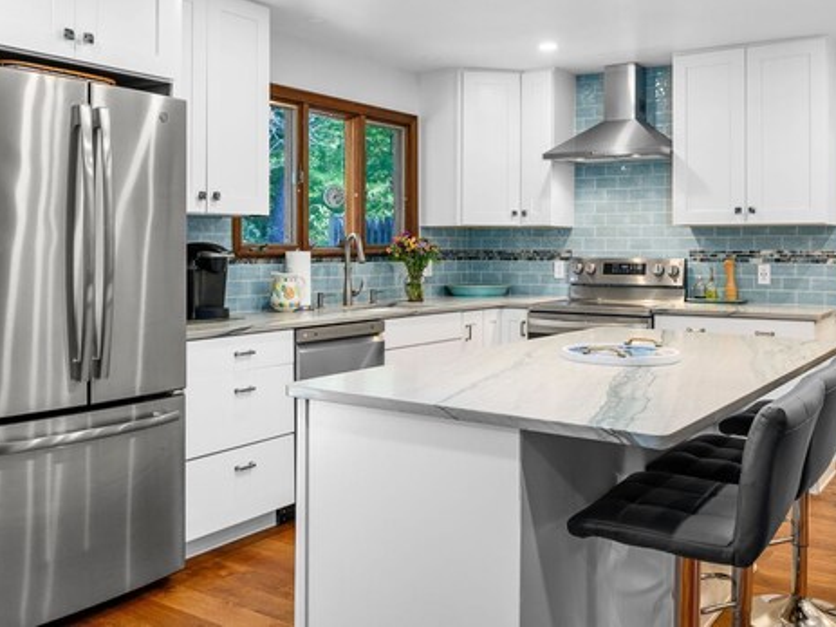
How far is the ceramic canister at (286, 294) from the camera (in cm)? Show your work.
Edges: (285, 272), (285, 311)
Actual size ≈ 20.5 cm
Size in pixels = 311 - 272 = 39 px
Focal length ≈ 850 px
Depth = focal length · actual size / size in pixels = 850 · 20.5 / 39 = 446.8 cm
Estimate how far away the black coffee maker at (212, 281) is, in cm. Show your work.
Edges: (209, 242), (209, 319)
Actual size ≈ 35.1 cm
Size in pixels = 319 - 242 = 77 px
Depth = focal length · actual size / size in pixels = 850 · 35.1 / 77 = 387.5 cm
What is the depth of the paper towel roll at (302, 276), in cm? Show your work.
Edges: (299, 249), (300, 307)
Actual size ≈ 30.4 cm
Size in pixels = √((300 - 299)² + (307 - 249)²) = 58 px
Depth = focal length · actual size / size in pixels = 850 · 30.4 / 58 = 445.5 cm
